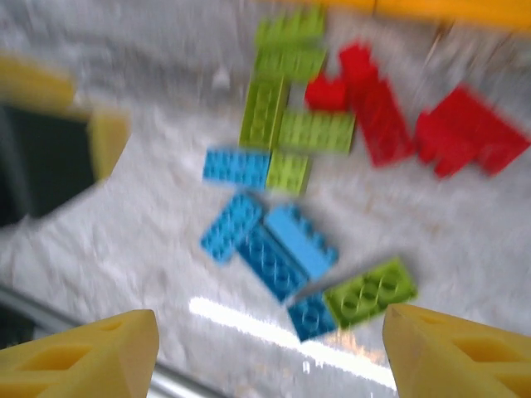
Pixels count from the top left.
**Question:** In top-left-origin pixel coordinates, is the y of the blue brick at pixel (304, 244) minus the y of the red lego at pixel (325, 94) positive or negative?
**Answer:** positive

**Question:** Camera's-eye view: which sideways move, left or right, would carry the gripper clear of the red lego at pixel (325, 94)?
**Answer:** left

